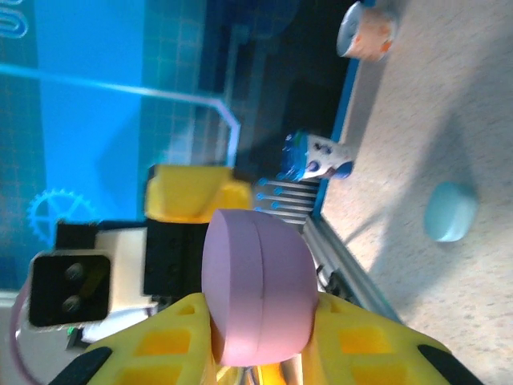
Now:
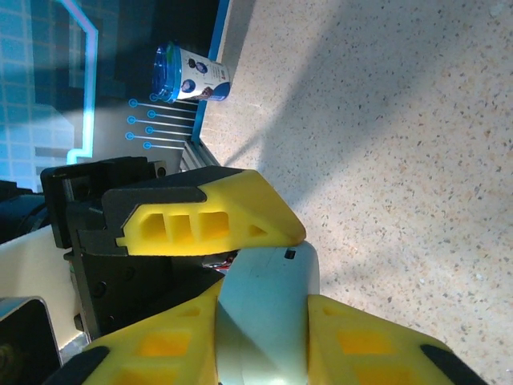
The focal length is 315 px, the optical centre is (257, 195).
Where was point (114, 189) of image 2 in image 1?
moved
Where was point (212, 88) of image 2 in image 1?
[336, 167]
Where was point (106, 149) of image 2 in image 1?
hidden
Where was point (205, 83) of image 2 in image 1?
[329, 163]
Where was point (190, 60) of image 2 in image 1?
[315, 144]
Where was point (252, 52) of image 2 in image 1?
[375, 133]
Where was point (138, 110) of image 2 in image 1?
[266, 188]
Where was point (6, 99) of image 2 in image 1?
hidden
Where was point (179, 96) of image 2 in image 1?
[304, 176]
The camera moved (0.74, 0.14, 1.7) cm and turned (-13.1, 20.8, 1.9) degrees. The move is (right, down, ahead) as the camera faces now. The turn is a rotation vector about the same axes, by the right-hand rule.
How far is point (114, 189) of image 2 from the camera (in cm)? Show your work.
Same point in image 1: it moved, so can't triangulate
Depth by eye ≈ 11.2 cm
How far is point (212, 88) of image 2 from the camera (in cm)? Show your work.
Same point in image 1: (336, 167)
Lens distortion: small
Corrected for the turn = (336, 167) rotated by (13.1, -20.8, -1.9) degrees = (218, 92)
Parallax in x = 218 − 212 = 6 px, too small to triangulate
Depth by eye ≈ 52.0 cm
